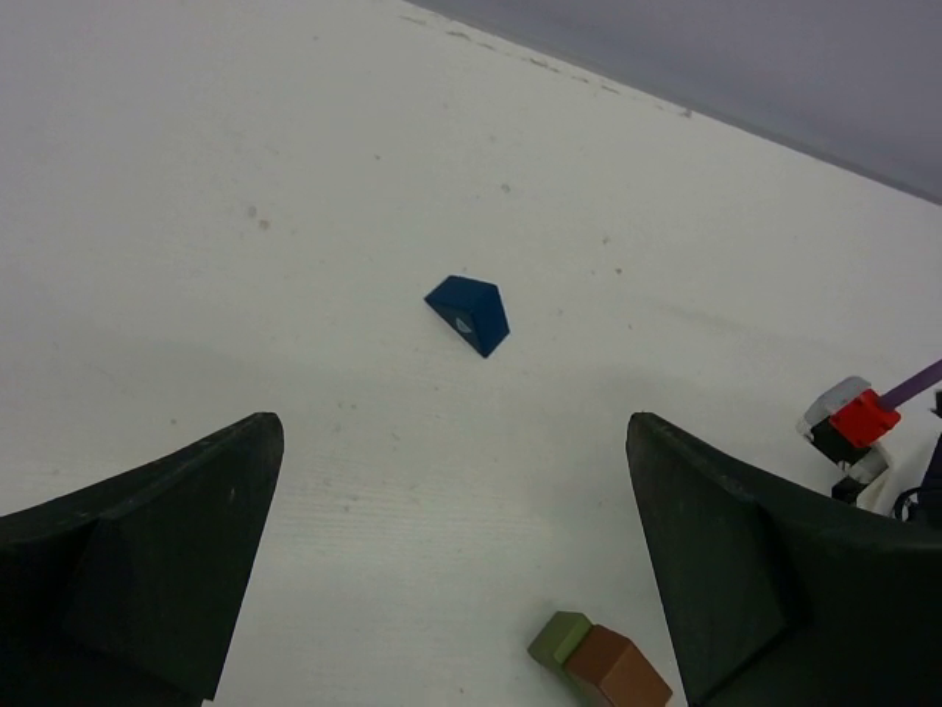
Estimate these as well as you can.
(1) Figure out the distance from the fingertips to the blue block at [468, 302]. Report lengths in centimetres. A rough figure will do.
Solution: 22 centimetres.
